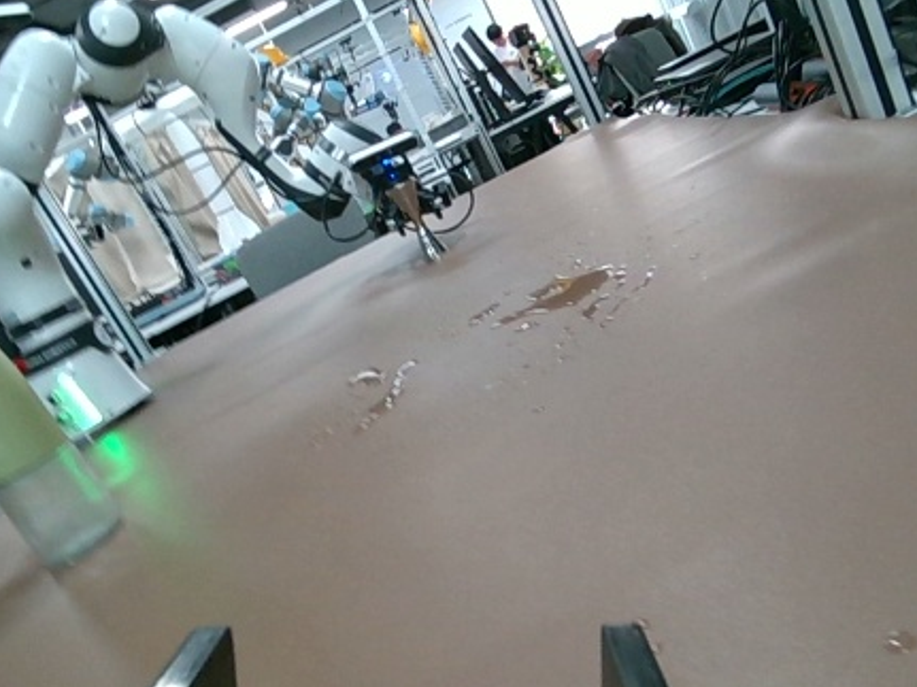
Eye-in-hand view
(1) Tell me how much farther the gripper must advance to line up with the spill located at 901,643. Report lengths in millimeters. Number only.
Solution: 53
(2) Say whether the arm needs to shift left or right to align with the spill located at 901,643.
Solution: right
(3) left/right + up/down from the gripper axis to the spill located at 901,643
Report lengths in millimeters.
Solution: right by 127 / down by 26
